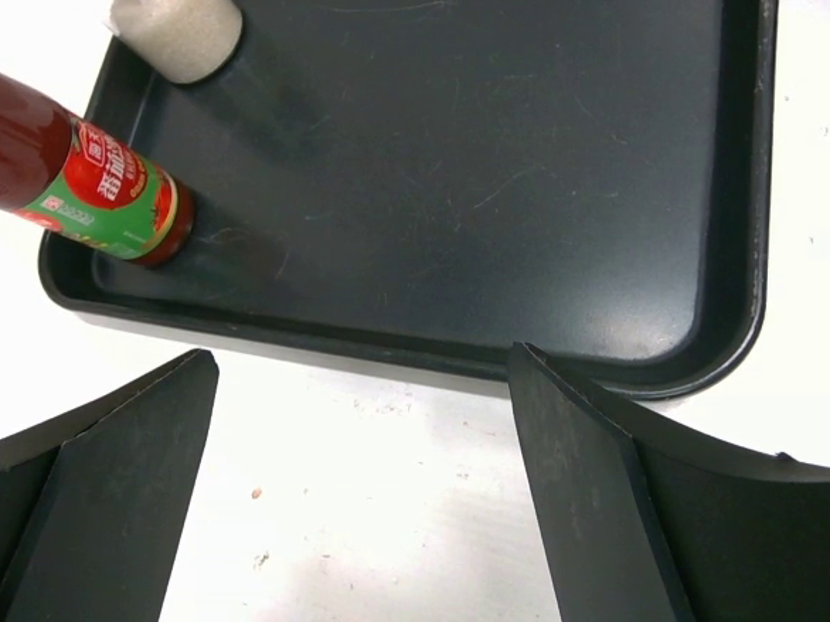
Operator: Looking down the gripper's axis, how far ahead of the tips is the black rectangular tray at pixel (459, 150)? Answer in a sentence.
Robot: Ignoring sideways offset, the black rectangular tray at pixel (459, 150) is ahead of the fingertips along the gripper's pointing direction by 13.3 centimeters.
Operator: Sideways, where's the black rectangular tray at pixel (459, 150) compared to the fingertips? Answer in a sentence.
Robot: The lateral shift required before the jaws line up with the black rectangular tray at pixel (459, 150) is 4.3 centimeters to the right.
